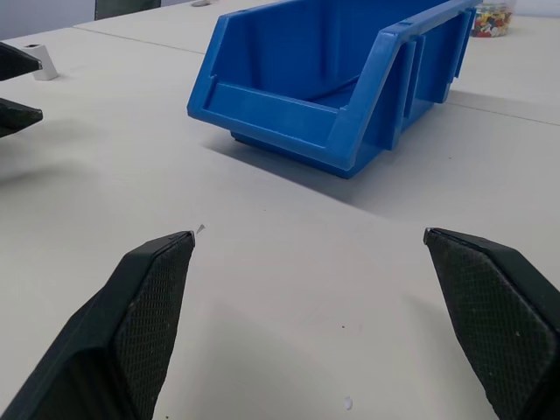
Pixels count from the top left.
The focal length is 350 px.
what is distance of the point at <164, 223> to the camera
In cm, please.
I'd say 18.4 cm.

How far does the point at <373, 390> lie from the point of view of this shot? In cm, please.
It's 11.0 cm away.

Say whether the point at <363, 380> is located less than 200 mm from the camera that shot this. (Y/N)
Y

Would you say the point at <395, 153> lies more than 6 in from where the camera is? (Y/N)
Y

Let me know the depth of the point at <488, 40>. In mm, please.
Looks like 437 mm.

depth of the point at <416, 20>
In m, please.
Roughly 0.177 m.

